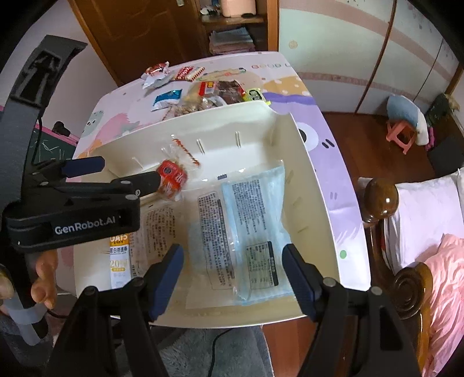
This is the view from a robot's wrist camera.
The loose snacks vs the blue bag, which is nearer the lens? Return JSON.
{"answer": "blue bag"}
how wide the red pack is? Answer in centimeters. Return JSON.
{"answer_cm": 4.2}
How much distance separates the camera from the red pack? Answer in centimeters. Return JSON.
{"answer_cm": 22.4}
